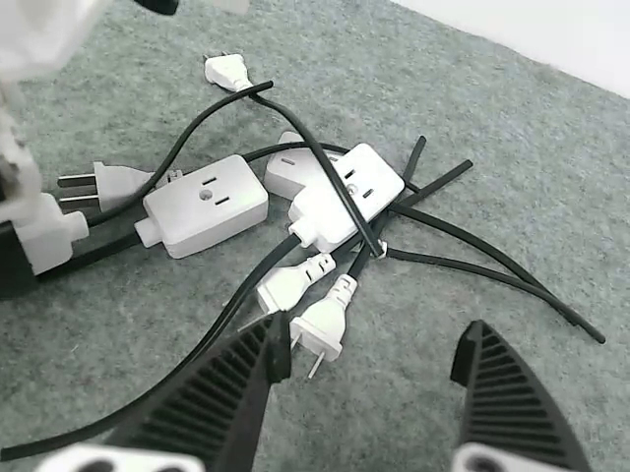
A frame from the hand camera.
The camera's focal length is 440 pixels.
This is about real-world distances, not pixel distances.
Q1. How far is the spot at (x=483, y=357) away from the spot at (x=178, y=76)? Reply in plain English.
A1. The real-world distance between the spot at (x=483, y=357) and the spot at (x=178, y=76) is approximately 9.5 inches.

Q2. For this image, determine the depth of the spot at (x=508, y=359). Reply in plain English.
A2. In this image, the depth of the spot at (x=508, y=359) is roughly 4.0 inches.

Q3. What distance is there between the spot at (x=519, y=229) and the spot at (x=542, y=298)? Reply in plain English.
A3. Taking depth into account, the spot at (x=519, y=229) and the spot at (x=542, y=298) are 1.9 inches apart.

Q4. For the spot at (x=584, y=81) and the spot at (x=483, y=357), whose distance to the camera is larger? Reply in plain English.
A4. Between the spot at (x=483, y=357) and the spot at (x=584, y=81), the one that lies farther from the camera is the spot at (x=584, y=81).

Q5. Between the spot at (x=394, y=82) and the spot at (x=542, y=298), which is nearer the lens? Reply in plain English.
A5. Comparing the spot at (x=542, y=298) and the spot at (x=394, y=82), the smaller distance from the camera belongs to the spot at (x=542, y=298).

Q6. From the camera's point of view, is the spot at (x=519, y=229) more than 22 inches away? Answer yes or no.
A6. No.

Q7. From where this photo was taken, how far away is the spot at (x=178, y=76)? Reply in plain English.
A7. The distance from the camera to the spot at (x=178, y=76) is 10.5 inches.

